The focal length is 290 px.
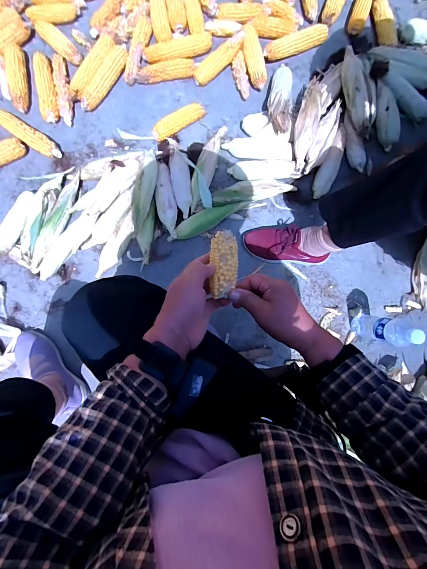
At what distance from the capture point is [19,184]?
84.0 centimetres

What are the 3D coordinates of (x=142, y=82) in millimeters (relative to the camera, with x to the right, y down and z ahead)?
(-211, -604, 853)

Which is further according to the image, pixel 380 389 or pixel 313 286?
pixel 313 286

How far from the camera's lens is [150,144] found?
0.850m

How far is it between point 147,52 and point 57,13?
330 mm

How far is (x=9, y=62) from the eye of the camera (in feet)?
2.727

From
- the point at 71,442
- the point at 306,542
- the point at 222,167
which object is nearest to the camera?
the point at 306,542

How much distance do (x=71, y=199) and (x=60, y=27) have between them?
1.864 feet

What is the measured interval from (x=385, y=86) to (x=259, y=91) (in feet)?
1.151

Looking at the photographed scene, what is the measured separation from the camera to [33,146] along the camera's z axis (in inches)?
32.71

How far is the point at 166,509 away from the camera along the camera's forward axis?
23.1 cm

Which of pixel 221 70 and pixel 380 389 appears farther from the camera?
pixel 221 70

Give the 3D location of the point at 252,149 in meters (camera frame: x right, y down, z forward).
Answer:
(0.111, -0.390, 0.823)

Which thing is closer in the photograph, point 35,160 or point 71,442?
point 71,442

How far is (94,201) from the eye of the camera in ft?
2.488

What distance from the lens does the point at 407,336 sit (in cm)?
60.5

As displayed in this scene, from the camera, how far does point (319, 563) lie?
0.553ft

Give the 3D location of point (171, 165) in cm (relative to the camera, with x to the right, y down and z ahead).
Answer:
(-11.9, -33.5, 80.1)

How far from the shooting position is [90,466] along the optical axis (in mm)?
255

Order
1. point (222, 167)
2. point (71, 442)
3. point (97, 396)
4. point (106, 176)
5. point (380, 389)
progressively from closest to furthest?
point (71, 442) → point (97, 396) → point (380, 389) → point (106, 176) → point (222, 167)

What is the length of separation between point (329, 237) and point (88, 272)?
642mm

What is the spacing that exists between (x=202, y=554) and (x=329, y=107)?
3.278 ft

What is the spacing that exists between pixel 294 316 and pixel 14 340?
77.0cm
